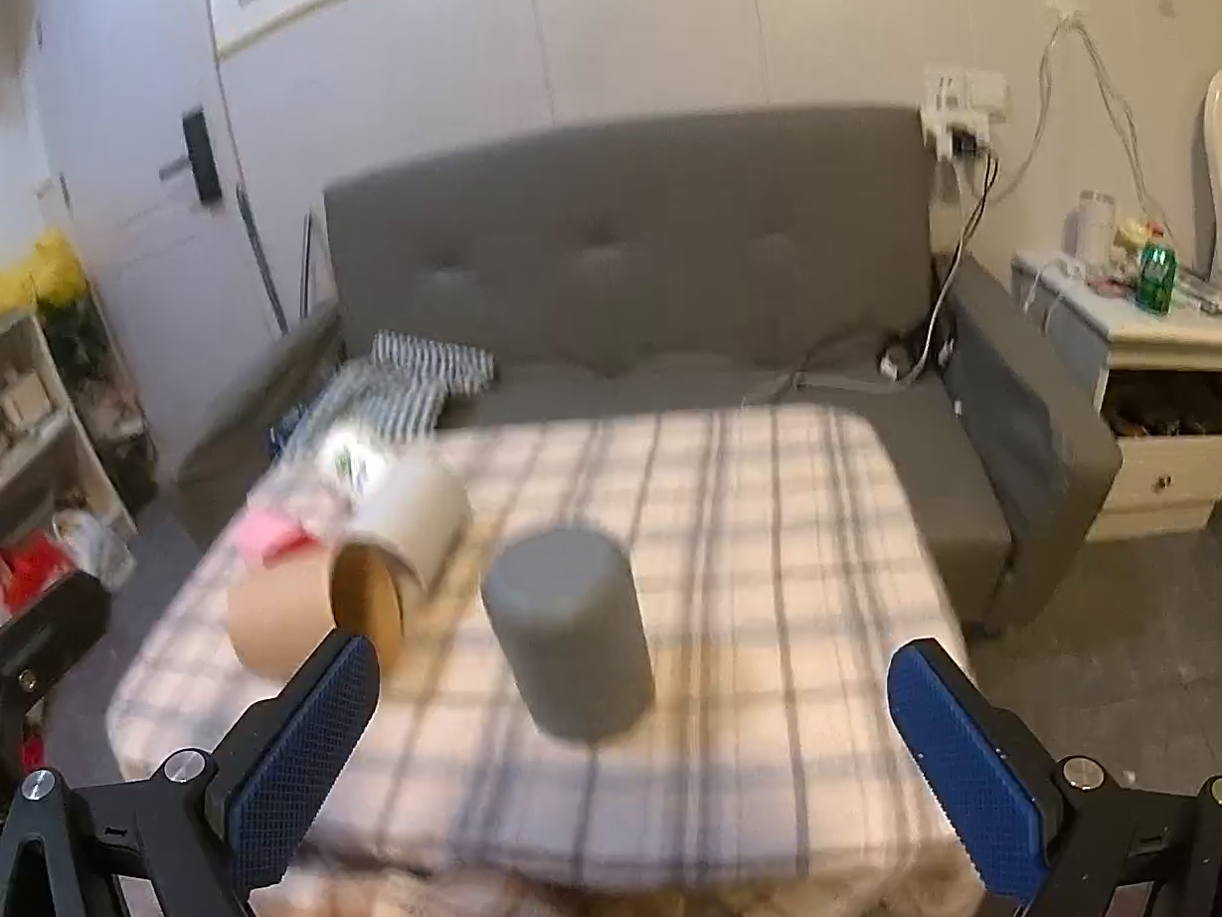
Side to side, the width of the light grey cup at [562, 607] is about 6.3cm.
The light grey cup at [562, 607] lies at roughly 24.3cm from the camera.
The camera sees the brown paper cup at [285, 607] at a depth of 29.9cm.
